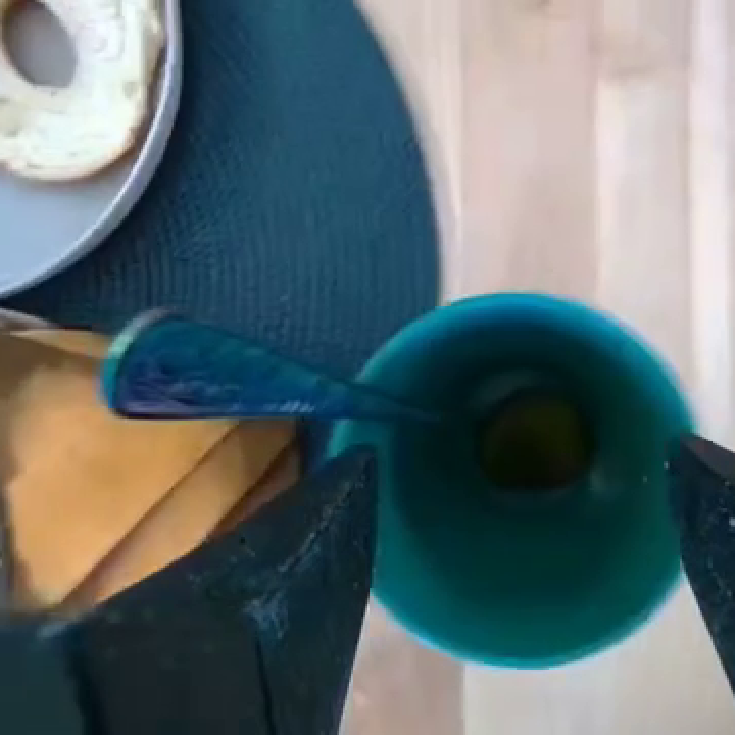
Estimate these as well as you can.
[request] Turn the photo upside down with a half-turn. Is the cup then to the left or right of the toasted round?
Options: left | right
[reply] left
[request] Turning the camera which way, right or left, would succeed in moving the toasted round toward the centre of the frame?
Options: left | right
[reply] left
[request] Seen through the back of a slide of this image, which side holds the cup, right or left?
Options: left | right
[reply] left
